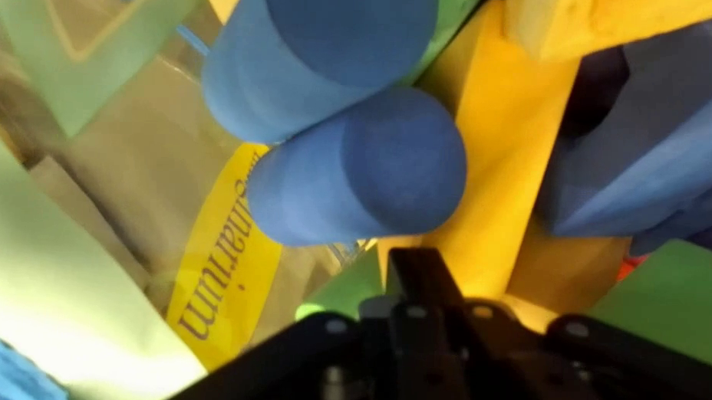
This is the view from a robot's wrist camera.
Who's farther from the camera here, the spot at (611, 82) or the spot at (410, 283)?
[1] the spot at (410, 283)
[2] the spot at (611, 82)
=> 2
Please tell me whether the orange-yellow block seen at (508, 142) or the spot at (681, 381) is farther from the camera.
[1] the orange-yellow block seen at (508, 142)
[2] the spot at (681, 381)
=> 1
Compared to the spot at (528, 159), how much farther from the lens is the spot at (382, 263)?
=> 2.5 cm
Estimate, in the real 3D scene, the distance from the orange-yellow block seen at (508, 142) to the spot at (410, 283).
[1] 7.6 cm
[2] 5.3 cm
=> 2
